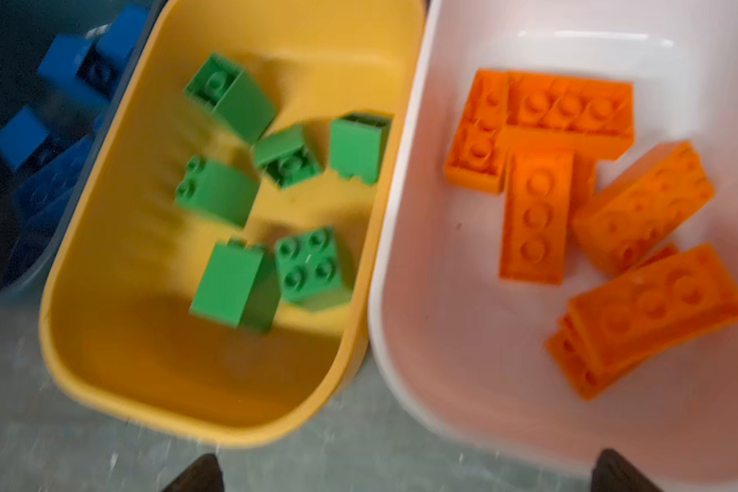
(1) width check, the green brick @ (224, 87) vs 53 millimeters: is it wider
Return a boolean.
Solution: false
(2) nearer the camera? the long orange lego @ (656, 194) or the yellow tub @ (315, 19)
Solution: Looks like the long orange lego.
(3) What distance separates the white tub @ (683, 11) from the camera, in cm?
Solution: I'd say 21.3 centimeters.
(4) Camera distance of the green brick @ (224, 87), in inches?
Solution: Around 9.3 inches.
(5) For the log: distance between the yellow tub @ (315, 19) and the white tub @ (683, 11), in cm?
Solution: Approximately 21.9 centimeters.
